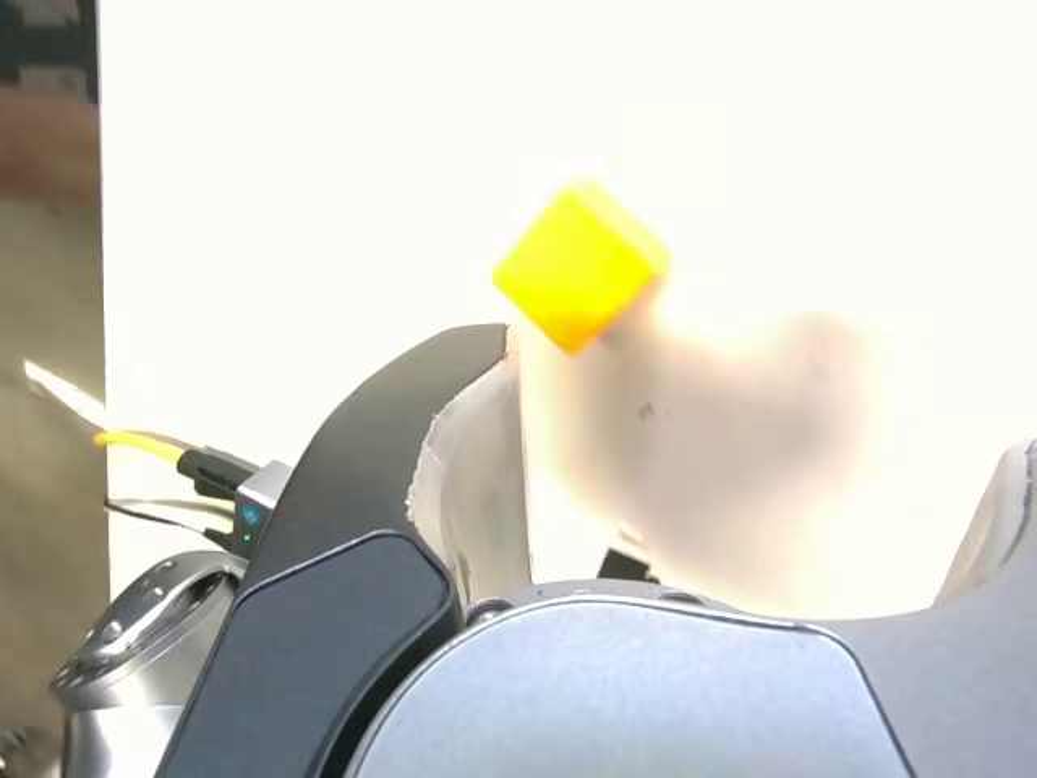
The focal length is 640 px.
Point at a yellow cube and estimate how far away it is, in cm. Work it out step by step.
Location: (585, 258)
Edges: (534, 224), (624, 308)
Span in pixels = sqrt((624 - 534)^2 + (308 - 224)^2) = 123 px
Actual span ≈ 3.9 cm
Distance from the camera = focal length * actual span / span in pixels = 640 * 3.9 / 123 = 20.3 cm
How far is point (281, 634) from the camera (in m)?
0.065
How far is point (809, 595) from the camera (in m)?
0.263
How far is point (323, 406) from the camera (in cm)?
30.1
